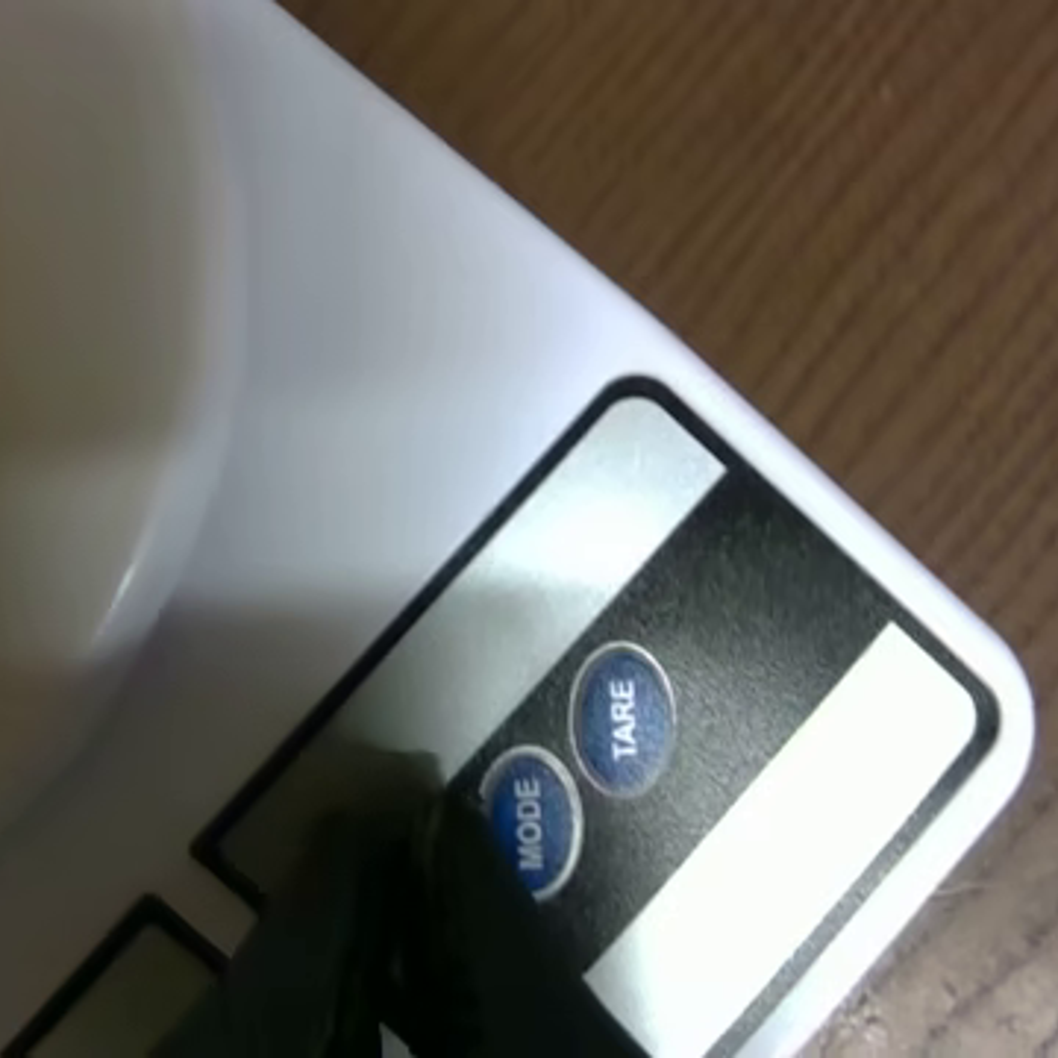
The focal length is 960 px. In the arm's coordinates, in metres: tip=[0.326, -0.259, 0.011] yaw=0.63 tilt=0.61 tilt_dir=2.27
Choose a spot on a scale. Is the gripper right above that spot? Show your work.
Scale: at (495, 559)
Spot straight below the gripper: (398, 865)
Offset right in the picture ≈ 0.010 m
Offset up in the picture ≈ 0.030 m
Picture right, in the arm's axes = (cos(yaw), sin(yaw)) = (cos(0.63), sin(0.63)) = (0.808, 0.589)
Picture up, in the arm's axes = (-sin(yaw), cos(yaw)) = (-0.589, 0.808)
Move = offset right × picture right + offset up × picture up = 0.010 × (0.808, 0.589) + 0.030 × (-0.589, 0.808) = (-0.010, 0.030) m
Goal = tip + move = (0.326, -0.259) + (-0.010, 0.030) = (0.316, -0.229) m
Distance to move = √((-0.010)² + 0.030²) = 0.032 m
Lined up (within 0.02 m)? 0.032 ≥ 0.02, so no
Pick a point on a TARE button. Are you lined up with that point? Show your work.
TARE button: at (624, 724)
Spot straight below the gripper: (398, 865)
Offset right in the picture ≈ 0.024 m
Offset up in the picture ≈ 0.014 m
Picture right, in the arm's axes = (cos(yaw), sin(yaw)) = (cos(0.63), sin(0.63)) = (0.808, 0.589)
Picture up, in the arm's axes = (-sin(yaw), cos(yaw)) = (-0.589, 0.808)
Move = offset right × picture right + offset up × picture up = 0.024 × (0.808, 0.589) + 0.014 × (-0.589, 0.808) = (0.011, 0.025) m
Goal = tip + move = (0.326, -0.259) + (0.011, 0.025) = (0.337, -0.234) m
Distance to move = √(0.011² + 0.025²) = 0.027 m
Lined up (within 0.02 m)? 0.027 ≥ 0.02, so no
